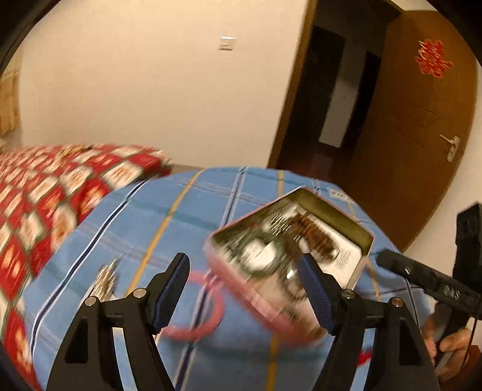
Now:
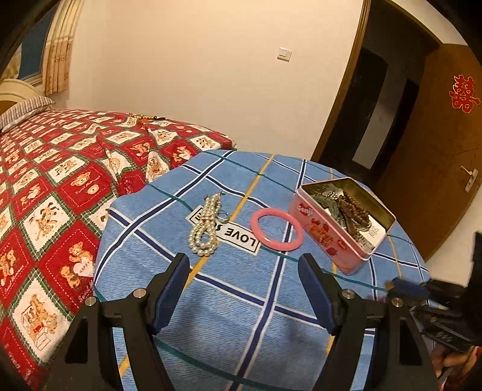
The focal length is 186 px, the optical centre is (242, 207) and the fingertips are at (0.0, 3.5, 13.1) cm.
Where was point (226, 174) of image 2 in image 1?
[126, 226]
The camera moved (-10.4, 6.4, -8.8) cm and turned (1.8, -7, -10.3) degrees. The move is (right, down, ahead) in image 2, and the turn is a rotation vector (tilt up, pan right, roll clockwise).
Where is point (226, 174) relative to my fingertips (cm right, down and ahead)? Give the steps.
Match in image 1: (126, 226)
Lens distortion: too large to triangulate
Estimated depth ≈ 31.8 cm
Right of the camera = (x − centre x) × depth / focal length = (226 − 242) × 31.8 / 186 = -2.7 cm
Down from the camera = (y − centre y) × depth / focal length = (174 − 207) × 31.8 / 186 = -5.6 cm
From the fingertips = (right, down, depth) − fingertips = (-2.7, -5.6, 31.8) − (0.0, 3.5, 13.1) = (-2.7, -9.1, 18.7) cm
Between the fingers? no
